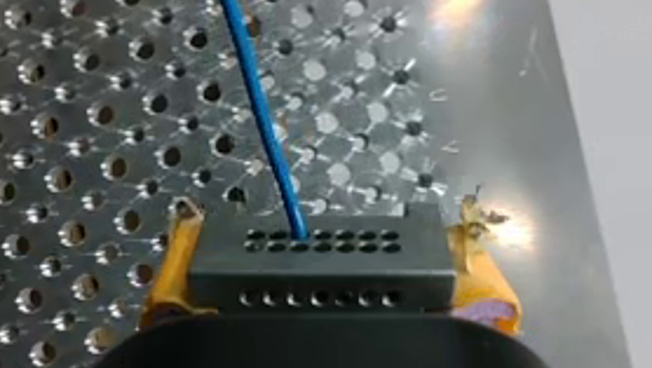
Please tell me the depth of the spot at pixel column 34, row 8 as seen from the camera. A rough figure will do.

10 inches

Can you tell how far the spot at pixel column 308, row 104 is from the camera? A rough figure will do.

10 inches

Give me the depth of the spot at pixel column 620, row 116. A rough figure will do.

11 inches

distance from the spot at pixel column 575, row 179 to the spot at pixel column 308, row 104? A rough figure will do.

4 inches

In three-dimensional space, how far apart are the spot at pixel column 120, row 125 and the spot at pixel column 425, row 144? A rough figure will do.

4 inches

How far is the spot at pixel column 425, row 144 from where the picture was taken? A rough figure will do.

11 inches

